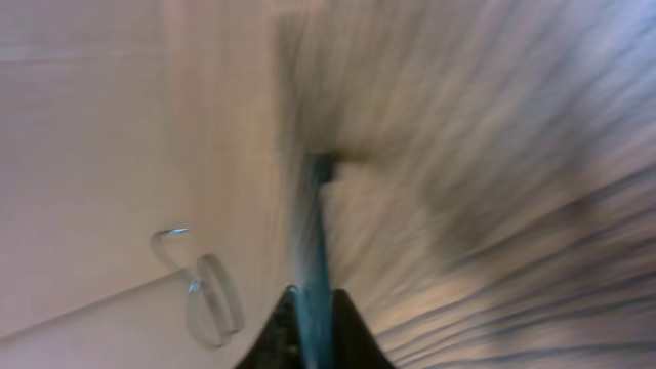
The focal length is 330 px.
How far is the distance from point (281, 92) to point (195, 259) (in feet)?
1.945

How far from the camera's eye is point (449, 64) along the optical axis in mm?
102

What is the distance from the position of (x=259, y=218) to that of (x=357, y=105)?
172 mm

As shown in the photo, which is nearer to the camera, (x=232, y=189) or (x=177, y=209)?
(x=232, y=189)

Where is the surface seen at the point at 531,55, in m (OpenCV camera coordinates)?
(0.052, -0.032, 0.084)

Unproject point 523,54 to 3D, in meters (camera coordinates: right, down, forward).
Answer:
(0.051, -0.033, 0.085)

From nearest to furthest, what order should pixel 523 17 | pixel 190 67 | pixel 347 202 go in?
pixel 523 17
pixel 347 202
pixel 190 67

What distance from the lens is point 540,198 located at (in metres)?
0.092

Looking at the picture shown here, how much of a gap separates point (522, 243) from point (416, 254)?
4.6 cm

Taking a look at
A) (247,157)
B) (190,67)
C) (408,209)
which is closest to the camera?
(408,209)

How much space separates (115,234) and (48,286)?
17.8cm

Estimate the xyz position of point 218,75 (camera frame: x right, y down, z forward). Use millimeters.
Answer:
(-85, -86, 265)

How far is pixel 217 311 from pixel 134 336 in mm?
374

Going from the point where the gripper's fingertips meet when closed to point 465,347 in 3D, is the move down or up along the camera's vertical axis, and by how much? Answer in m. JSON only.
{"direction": "down", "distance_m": 0.032}

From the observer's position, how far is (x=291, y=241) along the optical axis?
9.67 inches

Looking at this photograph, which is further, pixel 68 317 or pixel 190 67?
pixel 68 317

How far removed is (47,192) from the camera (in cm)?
46.7

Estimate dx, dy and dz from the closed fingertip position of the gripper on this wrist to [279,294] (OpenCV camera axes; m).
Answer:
(-0.042, 0.068, 0.211)

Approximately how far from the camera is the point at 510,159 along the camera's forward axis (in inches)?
3.77

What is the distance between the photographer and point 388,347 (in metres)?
0.180

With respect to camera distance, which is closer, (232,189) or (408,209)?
(408,209)

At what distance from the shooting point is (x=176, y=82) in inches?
15.00

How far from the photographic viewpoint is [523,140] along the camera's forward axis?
91 mm

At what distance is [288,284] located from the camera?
276 mm

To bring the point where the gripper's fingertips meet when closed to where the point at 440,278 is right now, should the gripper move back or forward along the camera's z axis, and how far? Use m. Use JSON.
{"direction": "forward", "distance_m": 0.038}

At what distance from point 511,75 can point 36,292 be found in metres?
0.845

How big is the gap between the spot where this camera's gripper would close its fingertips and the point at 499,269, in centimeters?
6.0
